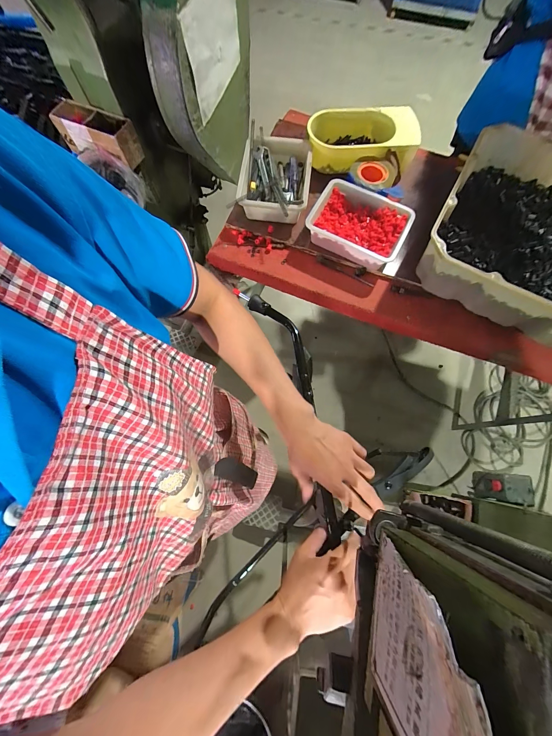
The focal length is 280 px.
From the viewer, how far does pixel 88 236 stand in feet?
0.622

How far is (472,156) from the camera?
63.7cm

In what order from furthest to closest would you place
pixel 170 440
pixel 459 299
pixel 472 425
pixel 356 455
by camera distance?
1. pixel 472 425
2. pixel 459 299
3. pixel 356 455
4. pixel 170 440

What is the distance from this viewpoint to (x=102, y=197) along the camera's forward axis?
8.01 inches

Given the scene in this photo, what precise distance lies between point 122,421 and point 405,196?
85.4 cm

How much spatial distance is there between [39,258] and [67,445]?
0.366 feet

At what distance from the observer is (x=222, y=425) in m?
0.439

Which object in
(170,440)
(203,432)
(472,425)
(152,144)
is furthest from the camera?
(472,425)

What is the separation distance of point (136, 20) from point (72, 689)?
1.193 meters

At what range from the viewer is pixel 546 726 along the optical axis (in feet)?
0.233

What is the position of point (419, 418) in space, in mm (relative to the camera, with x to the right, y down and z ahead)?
(733, 260, 1406)

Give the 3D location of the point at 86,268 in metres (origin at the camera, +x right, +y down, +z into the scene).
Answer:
(-0.131, -0.069, 0.190)

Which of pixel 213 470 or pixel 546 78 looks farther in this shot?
pixel 546 78

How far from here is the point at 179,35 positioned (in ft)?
1.954

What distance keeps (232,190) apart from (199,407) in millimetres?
1326

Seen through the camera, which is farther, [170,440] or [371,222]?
[371,222]

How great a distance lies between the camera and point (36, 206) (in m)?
0.158

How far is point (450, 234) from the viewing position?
0.606 metres

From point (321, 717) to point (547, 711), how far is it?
66.96 inches

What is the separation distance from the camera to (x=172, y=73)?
2.069 feet

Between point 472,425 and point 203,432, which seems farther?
point 472,425

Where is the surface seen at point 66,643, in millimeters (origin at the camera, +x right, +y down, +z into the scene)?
(-127, 168, 168)

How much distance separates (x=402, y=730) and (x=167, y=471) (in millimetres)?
194
